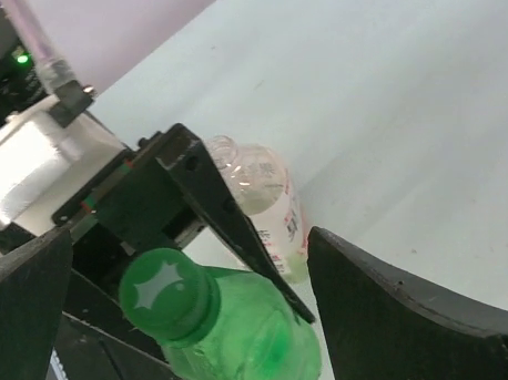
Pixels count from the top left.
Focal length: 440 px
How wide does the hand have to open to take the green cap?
3.5 centimetres
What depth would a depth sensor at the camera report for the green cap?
14.3 centimetres
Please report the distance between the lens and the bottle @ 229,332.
17.1 centimetres
